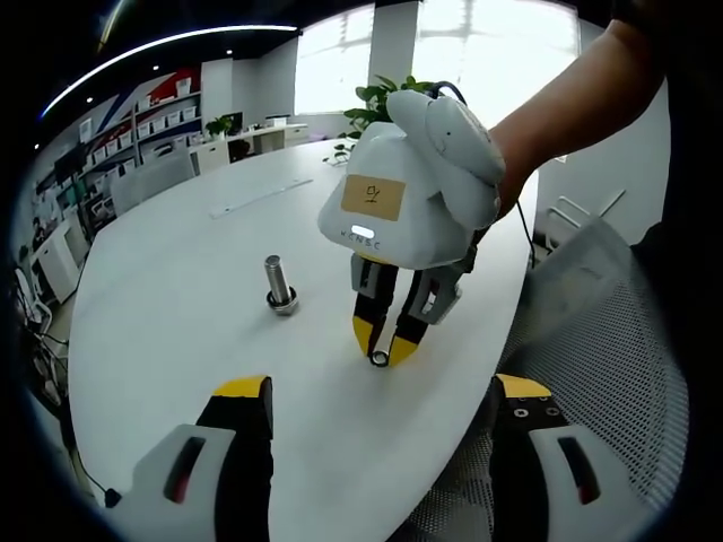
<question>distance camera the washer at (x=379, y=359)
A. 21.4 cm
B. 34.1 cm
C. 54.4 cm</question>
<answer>A.</answer>
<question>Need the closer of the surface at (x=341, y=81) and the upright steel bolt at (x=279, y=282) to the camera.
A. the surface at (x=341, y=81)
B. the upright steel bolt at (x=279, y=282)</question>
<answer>B.</answer>
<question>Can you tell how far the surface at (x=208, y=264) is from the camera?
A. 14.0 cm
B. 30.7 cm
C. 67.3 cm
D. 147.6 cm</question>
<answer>B.</answer>
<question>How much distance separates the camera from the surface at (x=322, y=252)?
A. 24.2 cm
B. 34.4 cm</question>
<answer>B.</answer>
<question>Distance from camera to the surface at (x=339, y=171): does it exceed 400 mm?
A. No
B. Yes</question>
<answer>B.</answer>
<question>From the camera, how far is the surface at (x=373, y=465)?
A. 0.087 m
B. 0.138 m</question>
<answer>B.</answer>
